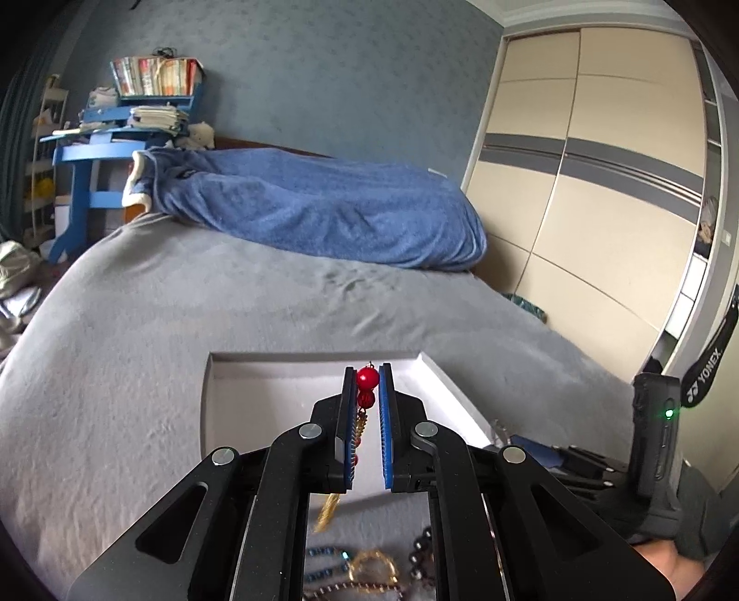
Q: Give me the depth of pixel (414, 323). [inches] Roughly is fine. Say it as you would aloud.
A: Twenty-four inches
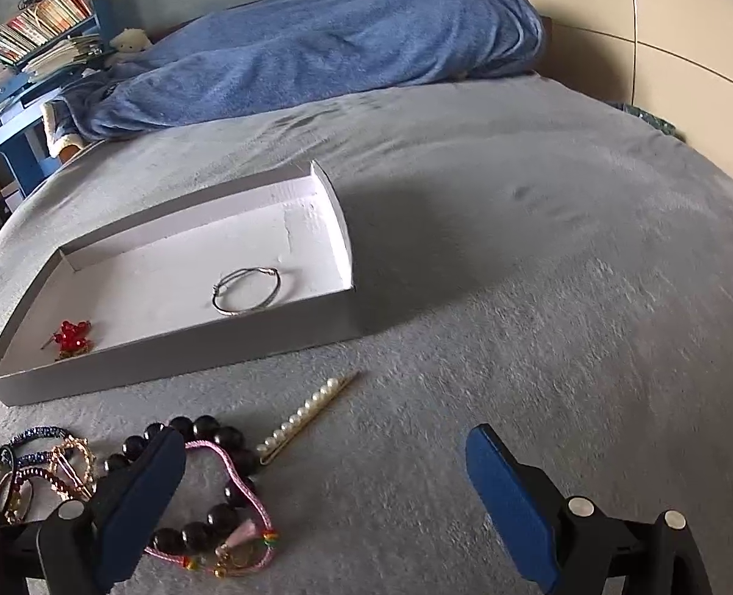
Q: Give me the depth of pixel (492, 320). [inches] Roughly is fine. Say it as you would aloud.
A: Eight inches
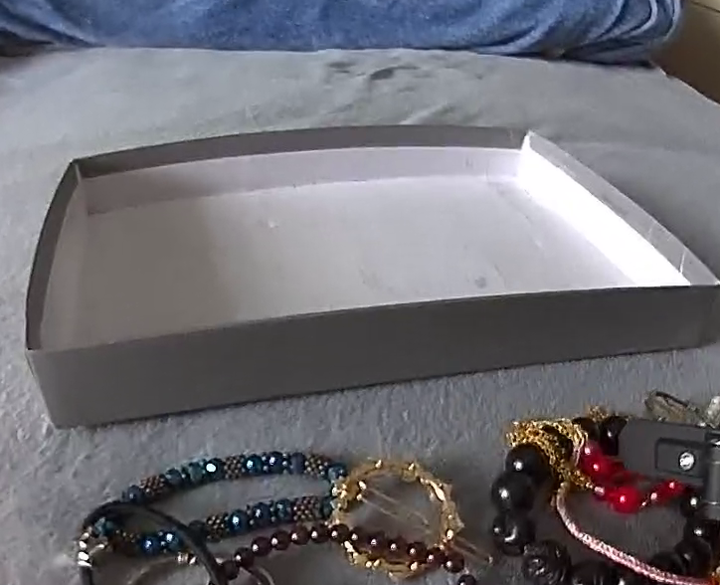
Q: Give me the depth of pixel (461, 80). [inches] Roughly is fine. Say it as you would aloud.
A: Twenty-seven inches
